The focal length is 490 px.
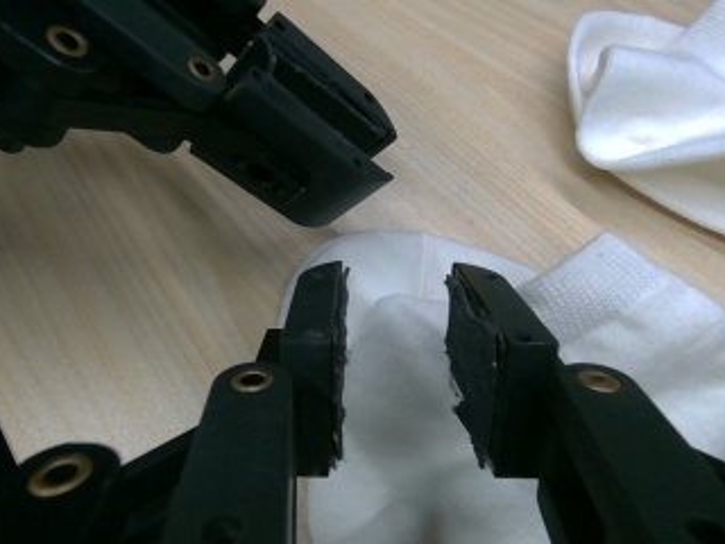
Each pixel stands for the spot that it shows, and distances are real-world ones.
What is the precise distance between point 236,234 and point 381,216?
44mm

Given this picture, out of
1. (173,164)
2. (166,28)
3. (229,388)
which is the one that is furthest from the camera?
(173,164)

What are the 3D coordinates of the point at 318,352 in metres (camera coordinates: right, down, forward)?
(-0.006, 0.011, 0.068)

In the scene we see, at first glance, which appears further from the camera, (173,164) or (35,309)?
(173,164)

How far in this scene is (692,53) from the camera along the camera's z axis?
156 millimetres

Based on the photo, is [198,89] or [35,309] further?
[35,309]

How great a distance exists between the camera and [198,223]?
0.15 m

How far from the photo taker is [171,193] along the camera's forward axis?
0.515 feet

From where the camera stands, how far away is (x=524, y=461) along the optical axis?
7.2cm

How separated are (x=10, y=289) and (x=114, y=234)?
33 millimetres

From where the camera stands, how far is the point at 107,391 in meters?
0.13

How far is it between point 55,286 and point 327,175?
92 millimetres

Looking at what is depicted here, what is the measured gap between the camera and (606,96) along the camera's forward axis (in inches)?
5.53

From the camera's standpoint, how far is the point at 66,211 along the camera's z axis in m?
0.15

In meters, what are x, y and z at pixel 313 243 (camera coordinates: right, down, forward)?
(-0.015, -0.008, 0.147)

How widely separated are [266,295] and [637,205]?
0.11m

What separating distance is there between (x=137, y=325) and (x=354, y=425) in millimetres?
67

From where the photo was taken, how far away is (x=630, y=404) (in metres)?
0.06

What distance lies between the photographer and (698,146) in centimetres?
12.9

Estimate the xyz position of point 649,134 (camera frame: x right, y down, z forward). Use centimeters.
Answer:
(8.4, -4.0, 14.5)

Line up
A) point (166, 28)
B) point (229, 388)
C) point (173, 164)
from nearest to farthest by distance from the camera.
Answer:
1. point (229, 388)
2. point (166, 28)
3. point (173, 164)

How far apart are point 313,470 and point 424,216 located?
94mm

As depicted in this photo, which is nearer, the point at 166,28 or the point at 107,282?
the point at 166,28
